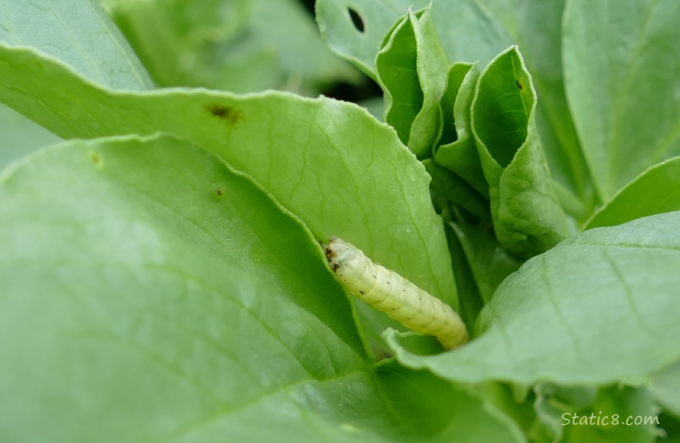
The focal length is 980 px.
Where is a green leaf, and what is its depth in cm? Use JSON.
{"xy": [515, 159], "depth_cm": 11.2}
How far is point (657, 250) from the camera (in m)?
0.102
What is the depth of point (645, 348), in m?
0.089
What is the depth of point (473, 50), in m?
0.147
